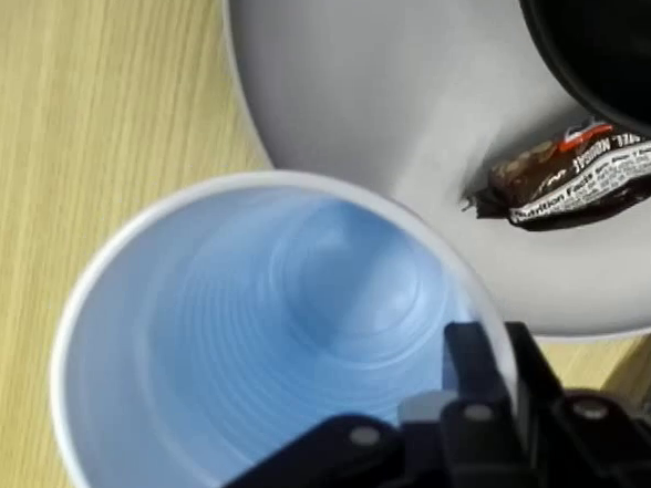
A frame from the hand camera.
Can you see whether the spot at (628, 288) or the spot at (341, 434) is farther from the camera? The spot at (628, 288).
Need to know the nearer one: the spot at (519, 101) or the spot at (135, 302). The spot at (135, 302).
Report the depth difference of the spot at (96, 411) with respect to the spot at (506, 427). 58 millimetres.
camera to the wrapped candy bar at (600, 173) distance pls 299 millimetres.
